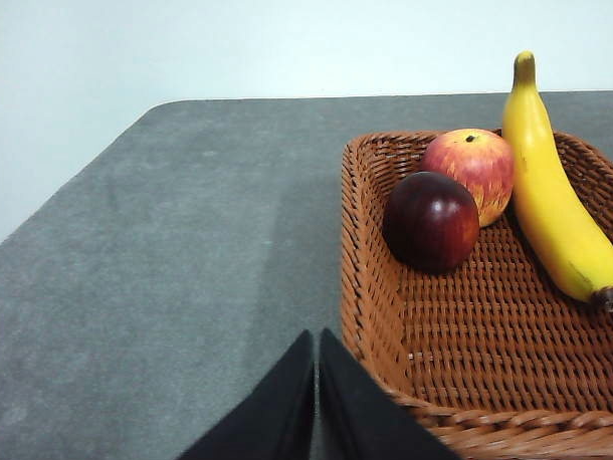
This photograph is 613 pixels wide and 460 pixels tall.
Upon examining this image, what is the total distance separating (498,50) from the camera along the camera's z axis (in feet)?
2.158

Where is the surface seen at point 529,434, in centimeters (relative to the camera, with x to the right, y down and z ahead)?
(7.8, 7.2, 15.9)

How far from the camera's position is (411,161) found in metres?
0.397

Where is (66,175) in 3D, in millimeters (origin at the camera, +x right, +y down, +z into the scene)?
(-403, -92, 783)

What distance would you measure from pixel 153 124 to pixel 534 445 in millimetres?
617

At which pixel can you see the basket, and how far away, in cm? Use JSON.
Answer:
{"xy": [471, 322], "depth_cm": 27.1}

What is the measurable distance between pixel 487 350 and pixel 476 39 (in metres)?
0.541

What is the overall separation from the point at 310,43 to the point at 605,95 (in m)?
0.433

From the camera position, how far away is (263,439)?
7.4cm

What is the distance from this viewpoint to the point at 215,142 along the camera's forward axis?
1.867 ft

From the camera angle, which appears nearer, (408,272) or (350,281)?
(350,281)

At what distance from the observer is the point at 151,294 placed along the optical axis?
12.58 inches

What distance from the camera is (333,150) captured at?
0.530 metres

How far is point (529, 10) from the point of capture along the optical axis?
0.629 metres

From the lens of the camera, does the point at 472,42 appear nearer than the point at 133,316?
No

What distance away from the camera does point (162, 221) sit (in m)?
0.403

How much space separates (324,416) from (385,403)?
0.107ft

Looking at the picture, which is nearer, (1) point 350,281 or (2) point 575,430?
(2) point 575,430
